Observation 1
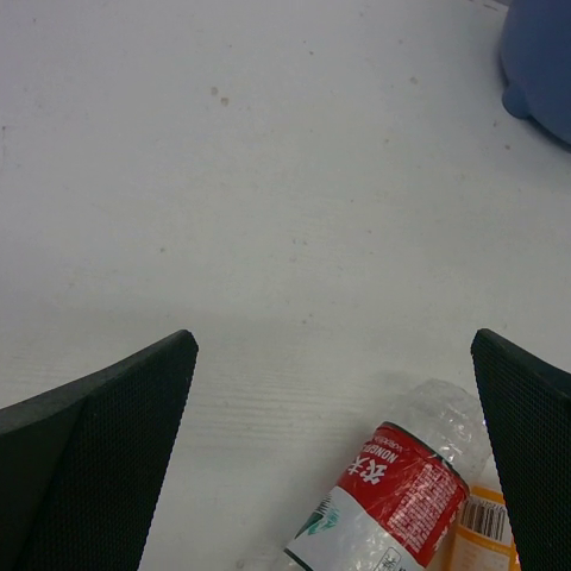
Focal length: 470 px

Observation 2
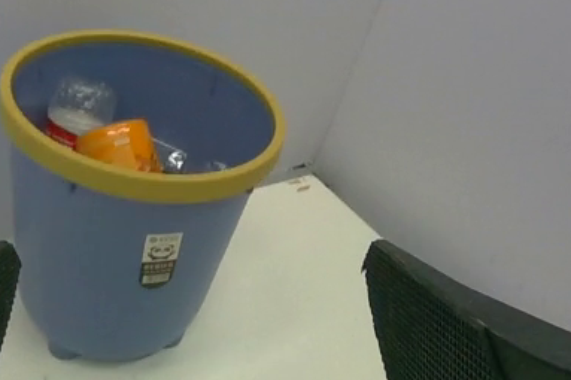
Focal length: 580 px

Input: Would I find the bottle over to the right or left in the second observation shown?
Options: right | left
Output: left
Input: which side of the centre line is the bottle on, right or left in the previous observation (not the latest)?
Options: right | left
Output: right
